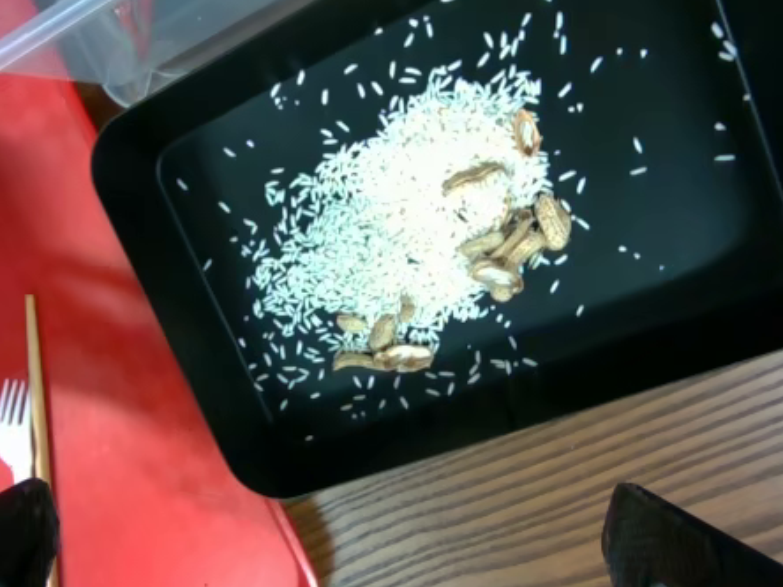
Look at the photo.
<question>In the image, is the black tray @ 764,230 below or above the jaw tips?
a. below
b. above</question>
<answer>b</answer>
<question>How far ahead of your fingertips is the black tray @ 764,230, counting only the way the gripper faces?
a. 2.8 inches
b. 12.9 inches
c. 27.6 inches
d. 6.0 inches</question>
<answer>d</answer>
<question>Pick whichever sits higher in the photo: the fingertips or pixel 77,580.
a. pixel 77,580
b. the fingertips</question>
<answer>b</answer>
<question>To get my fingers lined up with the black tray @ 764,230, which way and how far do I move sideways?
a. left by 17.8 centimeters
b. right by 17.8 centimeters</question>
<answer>b</answer>
